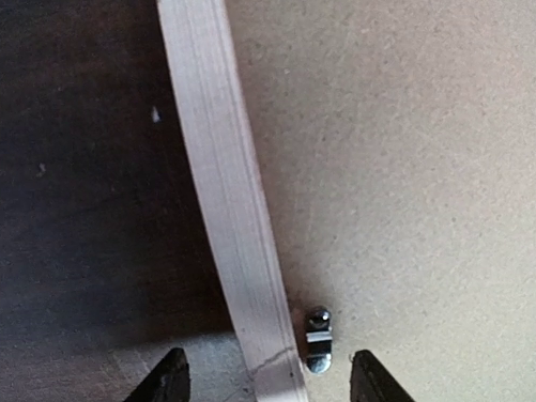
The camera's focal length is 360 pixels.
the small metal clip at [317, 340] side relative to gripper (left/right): Right.
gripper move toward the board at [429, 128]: Right by 4.5 cm, up by 6.2 cm and forward by 2.9 cm.
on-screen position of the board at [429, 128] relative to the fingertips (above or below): Above.
